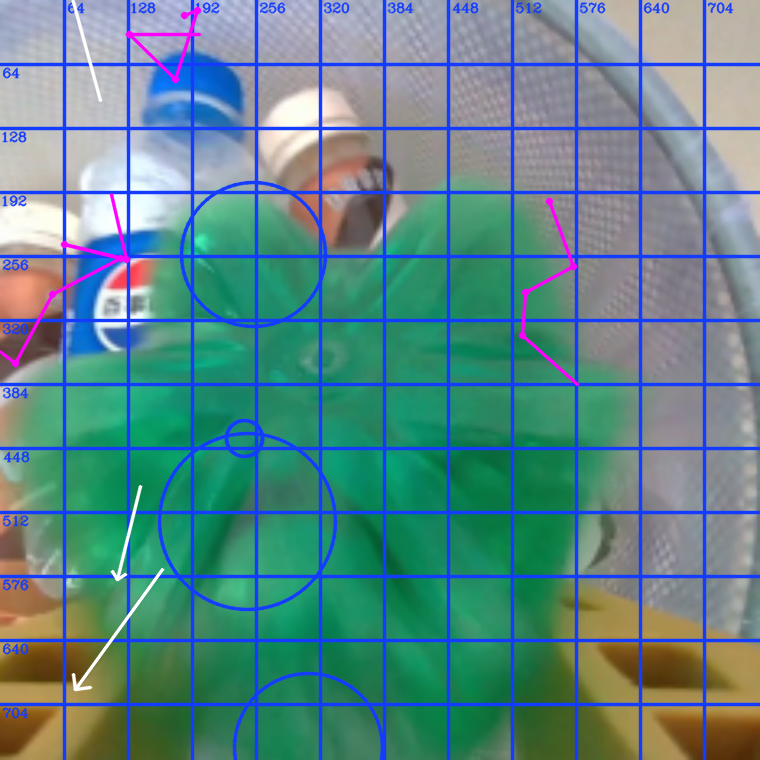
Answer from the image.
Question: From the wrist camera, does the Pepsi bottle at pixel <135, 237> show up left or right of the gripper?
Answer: left

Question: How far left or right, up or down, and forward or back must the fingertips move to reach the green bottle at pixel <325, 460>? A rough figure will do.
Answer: left 0.00 meters / up 0.03 meters / back 0.01 meters

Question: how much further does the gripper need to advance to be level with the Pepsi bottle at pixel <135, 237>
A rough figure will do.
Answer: 0.08 meters

